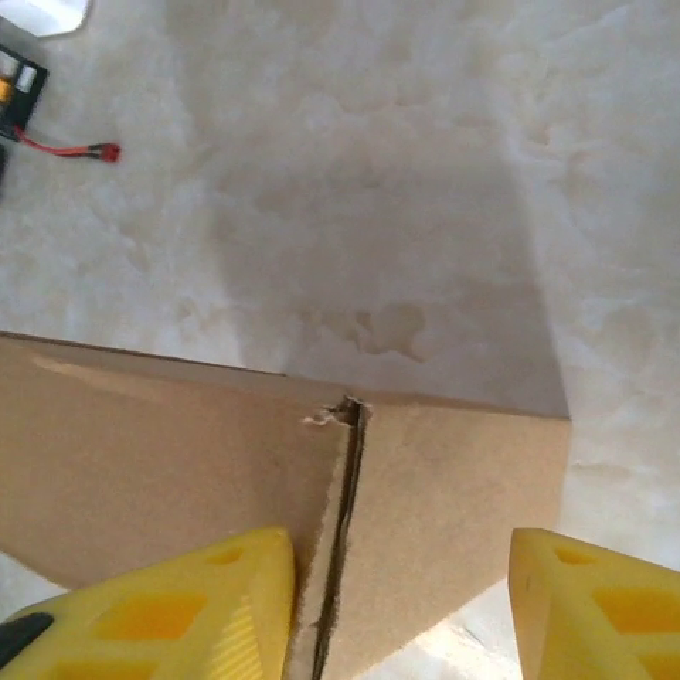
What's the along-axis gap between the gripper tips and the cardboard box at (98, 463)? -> Approx. 1.4 in.
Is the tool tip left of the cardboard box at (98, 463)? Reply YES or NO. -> NO.
